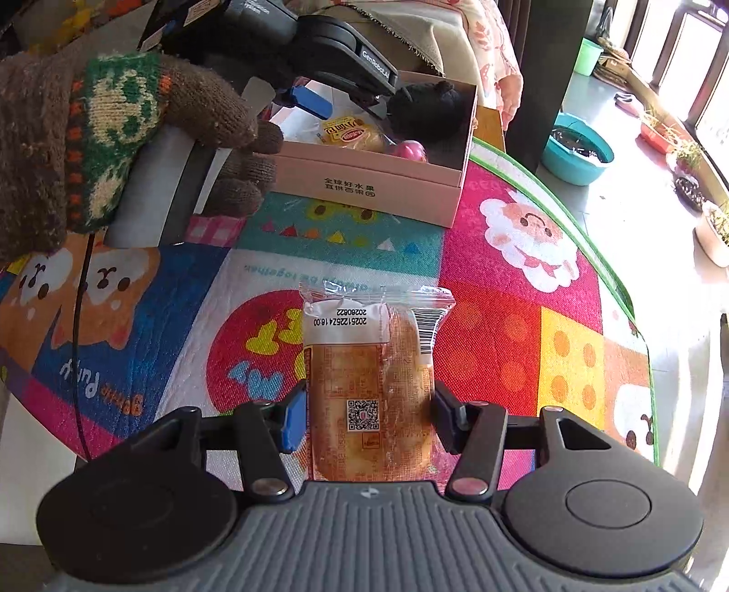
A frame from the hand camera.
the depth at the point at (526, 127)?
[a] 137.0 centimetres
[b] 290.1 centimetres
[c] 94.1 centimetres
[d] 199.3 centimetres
c
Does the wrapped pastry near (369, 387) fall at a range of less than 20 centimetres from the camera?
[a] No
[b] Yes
b
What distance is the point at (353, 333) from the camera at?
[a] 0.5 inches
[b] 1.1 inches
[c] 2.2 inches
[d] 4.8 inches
d
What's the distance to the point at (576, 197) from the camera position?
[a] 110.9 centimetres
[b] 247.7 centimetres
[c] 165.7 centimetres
a
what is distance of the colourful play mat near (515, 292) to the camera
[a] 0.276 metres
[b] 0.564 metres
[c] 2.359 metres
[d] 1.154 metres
a
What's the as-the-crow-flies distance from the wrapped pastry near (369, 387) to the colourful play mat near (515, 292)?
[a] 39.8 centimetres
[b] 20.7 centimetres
b
